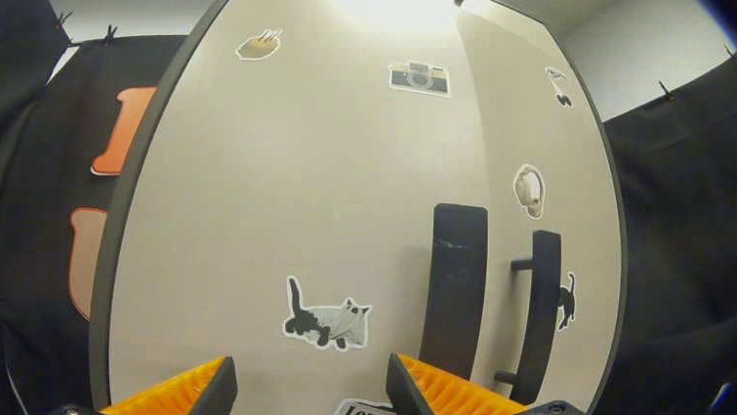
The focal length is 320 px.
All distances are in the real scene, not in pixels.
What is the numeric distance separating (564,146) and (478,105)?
11.7cm

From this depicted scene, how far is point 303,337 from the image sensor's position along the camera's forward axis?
18.2cm

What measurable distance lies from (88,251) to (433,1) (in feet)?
2.973

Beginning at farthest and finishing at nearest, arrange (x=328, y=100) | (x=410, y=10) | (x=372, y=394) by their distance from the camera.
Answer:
(x=410, y=10)
(x=328, y=100)
(x=372, y=394)

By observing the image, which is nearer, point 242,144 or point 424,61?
point 242,144

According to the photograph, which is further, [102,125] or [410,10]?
[102,125]

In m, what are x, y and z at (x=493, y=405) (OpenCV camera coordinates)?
(0.052, 0.082, 0.088)

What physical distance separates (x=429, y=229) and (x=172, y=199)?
0.617 ft

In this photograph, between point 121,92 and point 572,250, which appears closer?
point 572,250

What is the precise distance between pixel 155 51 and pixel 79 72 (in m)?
0.276

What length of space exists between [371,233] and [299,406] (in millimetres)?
146

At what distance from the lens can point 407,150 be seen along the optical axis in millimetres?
243

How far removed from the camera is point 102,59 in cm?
61.5

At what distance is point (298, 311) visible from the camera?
0.615 feet

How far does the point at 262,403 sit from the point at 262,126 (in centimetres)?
23.1

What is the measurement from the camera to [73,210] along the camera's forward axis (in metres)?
0.511

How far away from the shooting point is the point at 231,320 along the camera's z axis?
0.577ft

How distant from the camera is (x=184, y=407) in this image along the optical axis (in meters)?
0.077

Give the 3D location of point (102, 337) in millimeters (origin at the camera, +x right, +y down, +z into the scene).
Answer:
(-189, 110, 147)

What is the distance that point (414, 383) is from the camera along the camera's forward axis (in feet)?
0.376

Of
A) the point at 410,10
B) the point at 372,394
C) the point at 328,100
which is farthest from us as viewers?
the point at 410,10

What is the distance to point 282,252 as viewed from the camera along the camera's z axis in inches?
7.79

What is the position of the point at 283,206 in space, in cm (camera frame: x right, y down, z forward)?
(-5.8, -0.1, 20.8)
